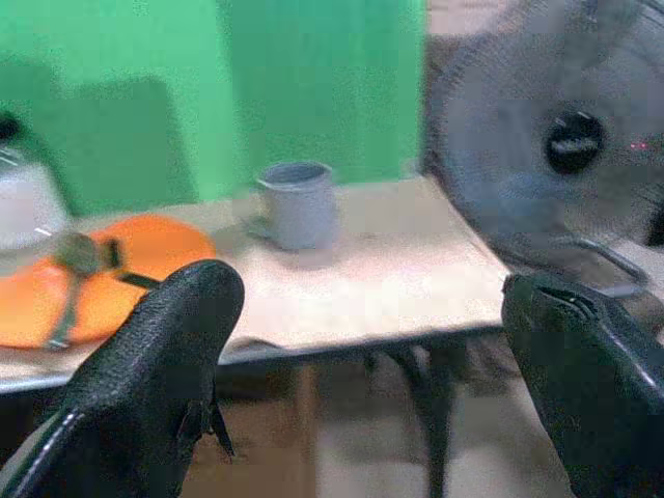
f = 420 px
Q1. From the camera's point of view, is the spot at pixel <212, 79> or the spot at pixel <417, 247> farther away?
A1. the spot at pixel <212, 79>

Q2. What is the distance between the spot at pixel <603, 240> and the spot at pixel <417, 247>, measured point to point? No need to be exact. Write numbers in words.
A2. fifty centimetres

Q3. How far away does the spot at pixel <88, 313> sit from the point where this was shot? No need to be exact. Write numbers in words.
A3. forty centimetres

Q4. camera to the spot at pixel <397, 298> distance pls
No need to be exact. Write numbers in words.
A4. forty centimetres

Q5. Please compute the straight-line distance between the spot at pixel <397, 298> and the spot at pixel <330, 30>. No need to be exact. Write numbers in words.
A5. thirty-six centimetres

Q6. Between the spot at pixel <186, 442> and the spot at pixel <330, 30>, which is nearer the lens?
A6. the spot at pixel <186, 442>

